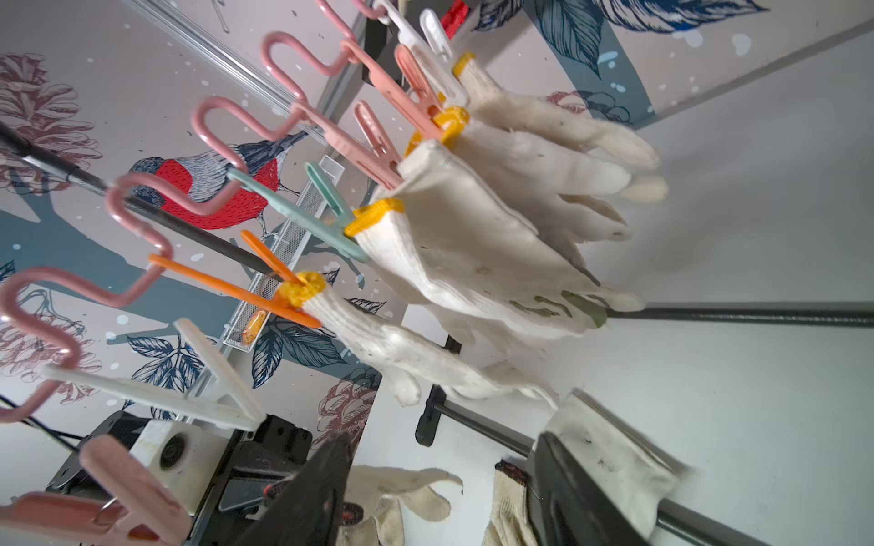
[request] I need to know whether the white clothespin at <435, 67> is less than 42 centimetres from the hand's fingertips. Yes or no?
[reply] Yes
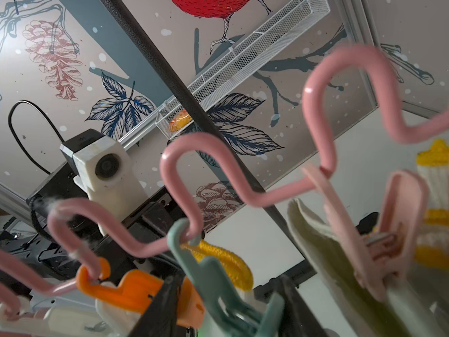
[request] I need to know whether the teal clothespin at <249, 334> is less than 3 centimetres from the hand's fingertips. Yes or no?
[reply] Yes
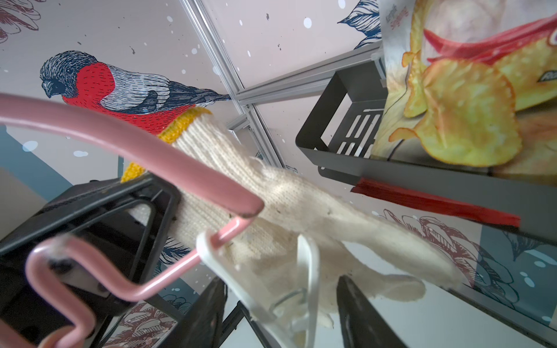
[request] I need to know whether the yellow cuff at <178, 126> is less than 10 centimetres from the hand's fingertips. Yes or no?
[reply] Yes
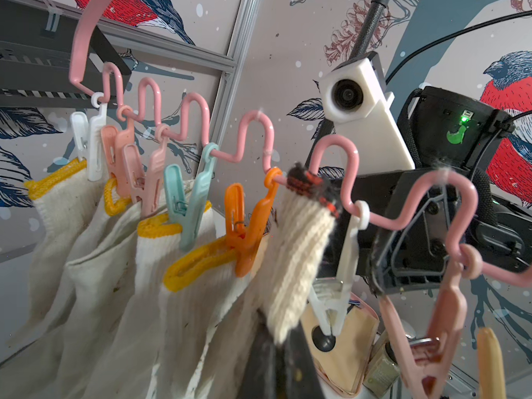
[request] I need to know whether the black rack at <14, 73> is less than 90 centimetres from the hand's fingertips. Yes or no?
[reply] Yes
